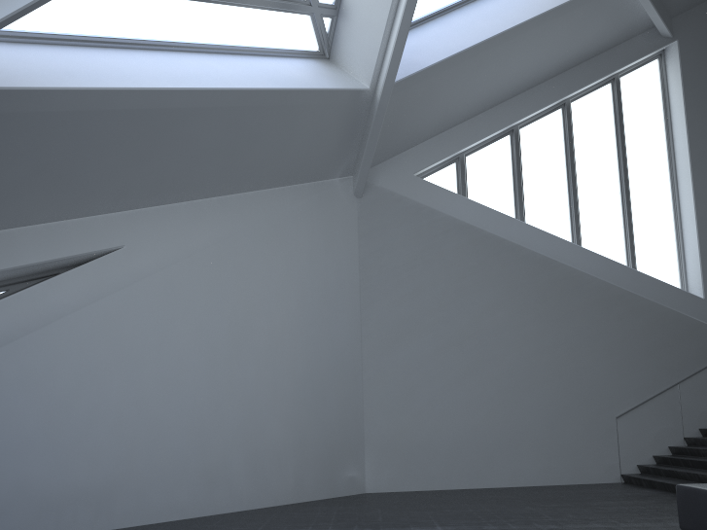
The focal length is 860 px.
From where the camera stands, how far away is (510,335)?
17.1m

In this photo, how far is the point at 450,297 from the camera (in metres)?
16.9

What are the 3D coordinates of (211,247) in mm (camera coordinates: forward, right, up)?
(12900, -2135, 263)

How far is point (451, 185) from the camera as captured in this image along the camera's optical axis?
18.1m

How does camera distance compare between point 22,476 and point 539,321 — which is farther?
point 539,321

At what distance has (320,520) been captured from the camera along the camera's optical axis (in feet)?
36.8

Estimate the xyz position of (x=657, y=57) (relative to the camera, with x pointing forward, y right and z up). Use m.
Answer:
(20.03, 6.98, 4.75)

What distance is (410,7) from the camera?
1364cm

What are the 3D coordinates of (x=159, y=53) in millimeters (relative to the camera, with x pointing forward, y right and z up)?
(11742, -2651, 2903)

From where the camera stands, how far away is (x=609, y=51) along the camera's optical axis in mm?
19017

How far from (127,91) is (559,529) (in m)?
7.18

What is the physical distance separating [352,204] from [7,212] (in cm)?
774

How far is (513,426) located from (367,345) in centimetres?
330

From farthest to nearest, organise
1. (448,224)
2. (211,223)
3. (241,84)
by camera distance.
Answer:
(448,224) > (211,223) > (241,84)

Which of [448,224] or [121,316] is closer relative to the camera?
[121,316]

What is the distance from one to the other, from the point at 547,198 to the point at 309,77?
6.94 m

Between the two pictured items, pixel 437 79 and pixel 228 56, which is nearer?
pixel 228 56

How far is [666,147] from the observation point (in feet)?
64.5

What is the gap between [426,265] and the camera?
1691 cm

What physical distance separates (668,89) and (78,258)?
14.4 metres

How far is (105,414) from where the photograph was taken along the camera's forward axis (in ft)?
35.3

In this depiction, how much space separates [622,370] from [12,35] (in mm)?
13120

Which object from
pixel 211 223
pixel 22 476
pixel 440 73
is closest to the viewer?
pixel 22 476
